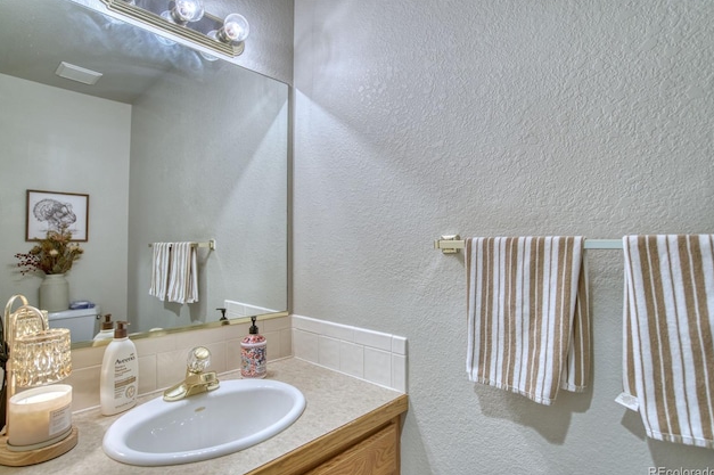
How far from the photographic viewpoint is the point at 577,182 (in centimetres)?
77

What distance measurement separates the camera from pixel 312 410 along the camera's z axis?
0.93 meters

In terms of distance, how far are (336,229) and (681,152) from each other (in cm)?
94

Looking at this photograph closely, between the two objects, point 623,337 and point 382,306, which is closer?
point 623,337

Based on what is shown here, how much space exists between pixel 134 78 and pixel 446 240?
3.60ft

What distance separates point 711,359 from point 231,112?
1.53 metres

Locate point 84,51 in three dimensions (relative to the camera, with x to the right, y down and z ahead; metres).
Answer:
(-0.80, -0.54, 1.00)

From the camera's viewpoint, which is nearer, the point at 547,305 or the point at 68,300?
the point at 547,305

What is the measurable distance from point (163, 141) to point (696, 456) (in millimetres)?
1573

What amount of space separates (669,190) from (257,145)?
1312mm

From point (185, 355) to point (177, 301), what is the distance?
0.19 m

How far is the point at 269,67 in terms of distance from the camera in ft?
4.66

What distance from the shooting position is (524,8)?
2.79 feet

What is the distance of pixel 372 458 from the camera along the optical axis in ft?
3.13

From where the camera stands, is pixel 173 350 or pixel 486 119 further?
pixel 173 350

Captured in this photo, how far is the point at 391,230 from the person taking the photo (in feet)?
3.60

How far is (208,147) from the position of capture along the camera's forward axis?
1.31 m

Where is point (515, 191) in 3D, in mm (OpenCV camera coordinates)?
(393, -113, 850)

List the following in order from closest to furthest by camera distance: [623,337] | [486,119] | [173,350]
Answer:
[623,337] → [486,119] → [173,350]

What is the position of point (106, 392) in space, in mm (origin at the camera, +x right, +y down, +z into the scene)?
(-650, 402, 886)

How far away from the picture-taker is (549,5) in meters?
0.81

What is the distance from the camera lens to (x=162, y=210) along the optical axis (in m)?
1.15

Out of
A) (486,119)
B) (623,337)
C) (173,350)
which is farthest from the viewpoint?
(173,350)
